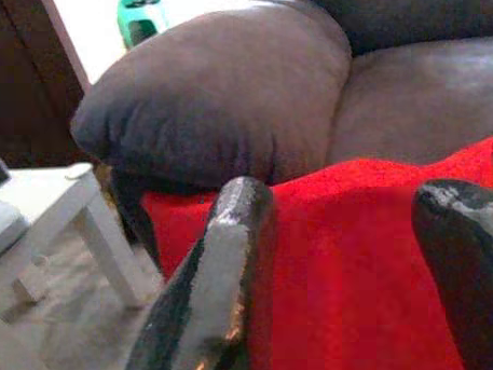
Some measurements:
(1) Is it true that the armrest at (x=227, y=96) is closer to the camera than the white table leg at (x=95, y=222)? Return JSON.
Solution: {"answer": "yes"}
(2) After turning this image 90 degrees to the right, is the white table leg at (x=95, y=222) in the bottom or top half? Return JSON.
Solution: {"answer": "top"}
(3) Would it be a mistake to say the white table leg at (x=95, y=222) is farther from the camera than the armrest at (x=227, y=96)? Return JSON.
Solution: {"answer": "no"}
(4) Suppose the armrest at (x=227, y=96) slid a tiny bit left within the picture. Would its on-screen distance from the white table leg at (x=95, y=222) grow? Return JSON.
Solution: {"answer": "no"}
